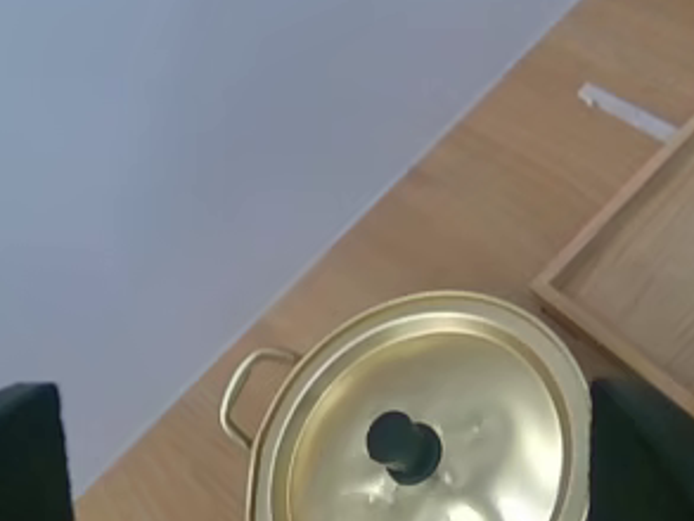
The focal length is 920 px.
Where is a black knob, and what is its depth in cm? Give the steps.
Position in the image: (401, 444)
Edges: (376, 419), (431, 474)
Size in the image = √((431 − 376)² + (474 − 419)²) = 78 px
True size ≈ 3.4 cm
Depth = focal length × true size ÷ size in the image = 920 × 3.4 ÷ 78 = 40.1 cm
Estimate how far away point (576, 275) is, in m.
0.503
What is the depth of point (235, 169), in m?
0.529
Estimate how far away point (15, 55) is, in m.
0.420
